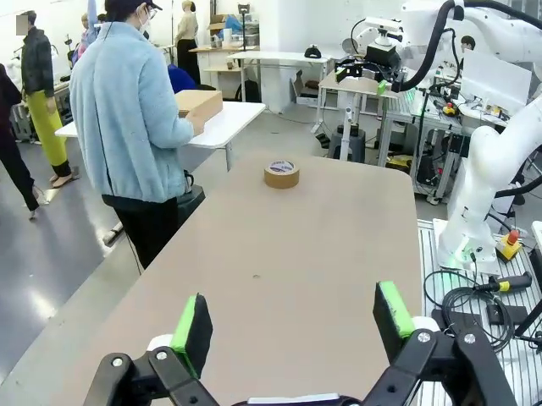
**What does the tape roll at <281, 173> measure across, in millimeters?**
Roughly 106 mm.

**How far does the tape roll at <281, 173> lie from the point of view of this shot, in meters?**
Somewhere near 0.915 m.

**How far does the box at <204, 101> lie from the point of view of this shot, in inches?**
Approximately 53.8 in.

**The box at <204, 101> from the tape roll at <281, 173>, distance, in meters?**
Around 0.690 m.

